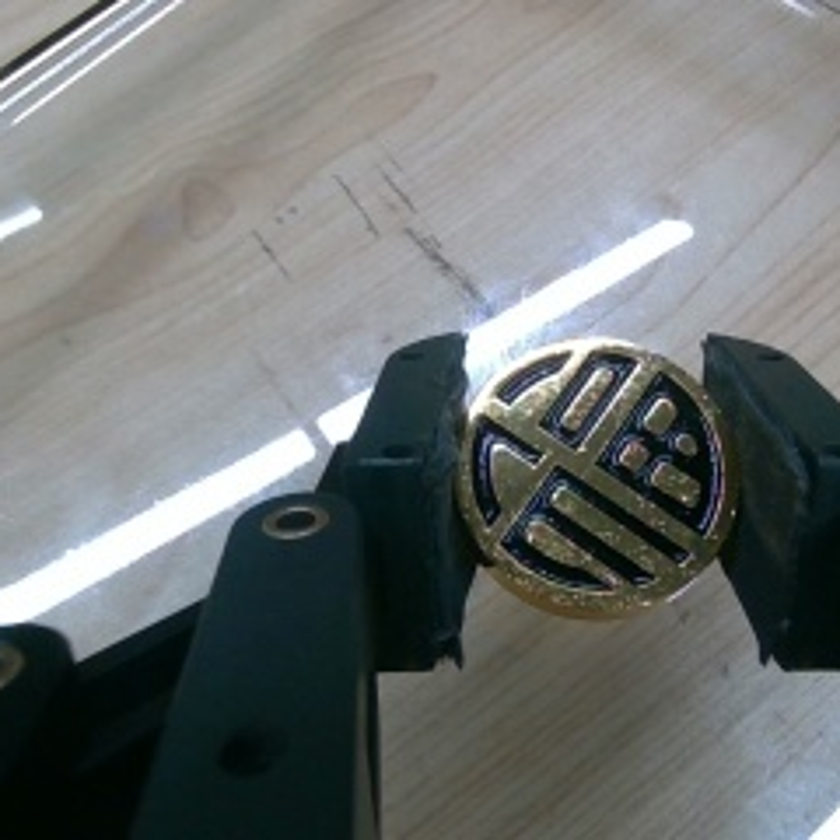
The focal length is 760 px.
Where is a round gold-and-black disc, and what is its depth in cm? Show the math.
Location: (596, 491)
Edge pixels: (598, 341), (598, 617)
Apparent size = 617 − 341 = 276 px
Physical size ≈ 3.5 cm
Distance from the camera = focal length × physical size ÷ apparent size = 760 × 3.5 ÷ 276 = 9.6 cm
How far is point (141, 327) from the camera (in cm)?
14.9
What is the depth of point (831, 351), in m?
0.15
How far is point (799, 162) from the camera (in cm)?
16.4
